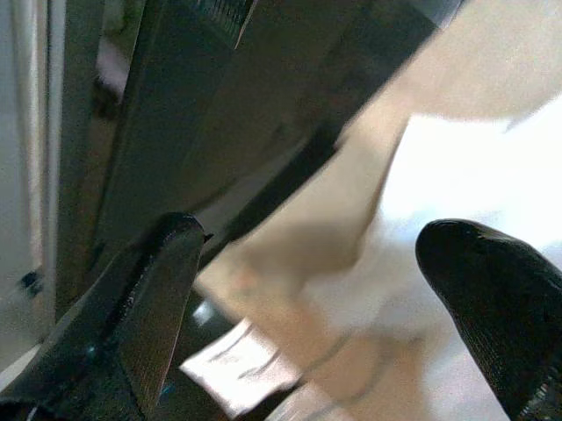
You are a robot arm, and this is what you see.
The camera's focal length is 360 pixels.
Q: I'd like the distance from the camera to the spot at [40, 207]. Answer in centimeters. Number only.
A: 33.9
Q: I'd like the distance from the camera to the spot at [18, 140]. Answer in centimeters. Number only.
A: 26.9
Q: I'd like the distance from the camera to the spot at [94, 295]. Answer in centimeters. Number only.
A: 6.3
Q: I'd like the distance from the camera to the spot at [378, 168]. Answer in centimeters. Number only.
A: 14.7
